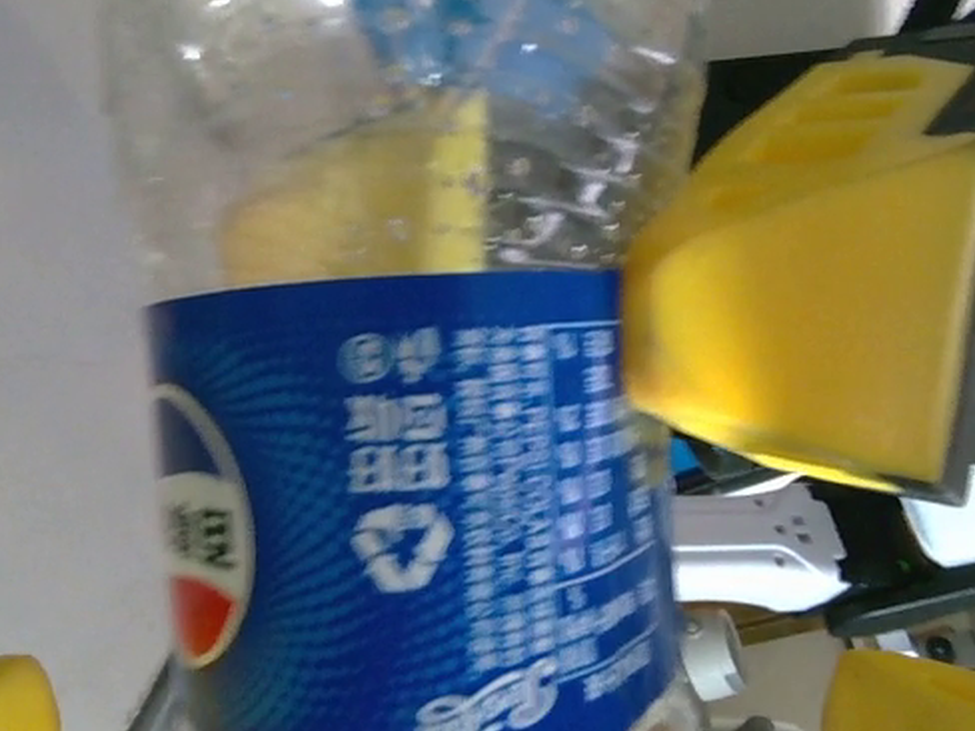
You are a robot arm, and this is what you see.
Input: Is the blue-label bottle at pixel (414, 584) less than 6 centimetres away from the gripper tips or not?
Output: yes
